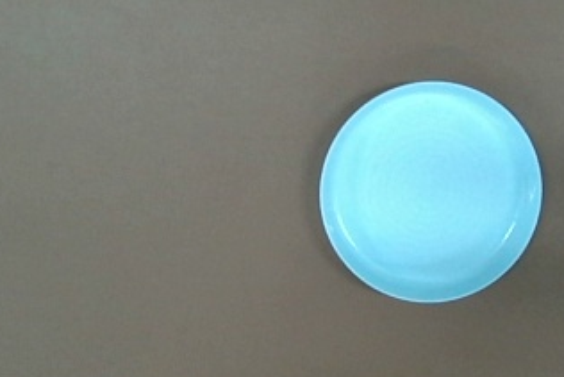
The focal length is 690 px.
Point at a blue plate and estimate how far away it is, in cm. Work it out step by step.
Pixel: (432, 172)
Endpoints: (320, 192), (541, 192)
Apparent size = 541 - 320 = 221 px
Physical size ≈ 18.6 cm
Distance from the camera = focal length · physical size / apparent size = 690 · 18.6 / 221 = 58.1 cm
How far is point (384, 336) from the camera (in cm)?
60.9
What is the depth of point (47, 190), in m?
0.575
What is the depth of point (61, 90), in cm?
56.6
